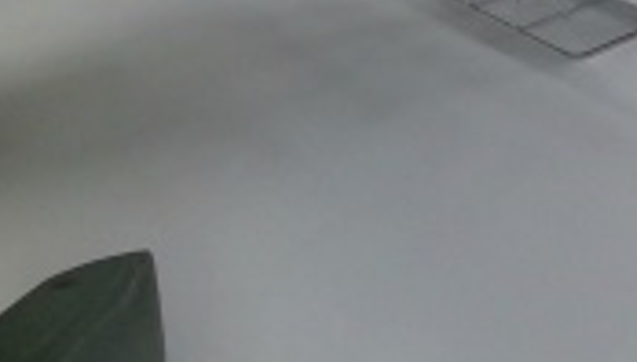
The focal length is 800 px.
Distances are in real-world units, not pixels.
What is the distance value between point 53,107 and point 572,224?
273mm

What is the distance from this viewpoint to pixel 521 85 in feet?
1.12

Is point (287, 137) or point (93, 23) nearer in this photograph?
point (287, 137)

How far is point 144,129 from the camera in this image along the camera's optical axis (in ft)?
1.25

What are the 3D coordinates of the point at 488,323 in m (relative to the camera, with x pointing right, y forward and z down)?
(0.050, 0.229, 0.042)

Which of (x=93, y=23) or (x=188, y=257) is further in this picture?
(x=93, y=23)

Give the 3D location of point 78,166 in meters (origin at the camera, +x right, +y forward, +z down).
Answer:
(-0.101, 0.365, -0.006)

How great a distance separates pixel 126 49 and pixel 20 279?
19.6cm

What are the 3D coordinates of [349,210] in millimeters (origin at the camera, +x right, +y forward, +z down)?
(12, 292, 11)

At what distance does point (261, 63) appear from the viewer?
0.41 m

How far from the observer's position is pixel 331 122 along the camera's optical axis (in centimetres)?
35.0

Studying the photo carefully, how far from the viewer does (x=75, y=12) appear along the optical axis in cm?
54.0

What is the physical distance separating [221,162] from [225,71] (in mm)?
88

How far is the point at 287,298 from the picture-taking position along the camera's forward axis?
260 mm

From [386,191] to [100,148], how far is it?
0.14m

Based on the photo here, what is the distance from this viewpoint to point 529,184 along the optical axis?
0.28 metres

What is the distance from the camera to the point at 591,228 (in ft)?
0.83

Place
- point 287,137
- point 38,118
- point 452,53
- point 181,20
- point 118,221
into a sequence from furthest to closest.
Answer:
point 181,20 → point 38,118 → point 452,53 → point 287,137 → point 118,221

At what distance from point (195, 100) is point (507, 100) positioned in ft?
0.49

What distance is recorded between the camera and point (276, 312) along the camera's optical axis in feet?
0.84

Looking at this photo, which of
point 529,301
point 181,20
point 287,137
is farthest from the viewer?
point 181,20

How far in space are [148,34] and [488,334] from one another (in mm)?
320
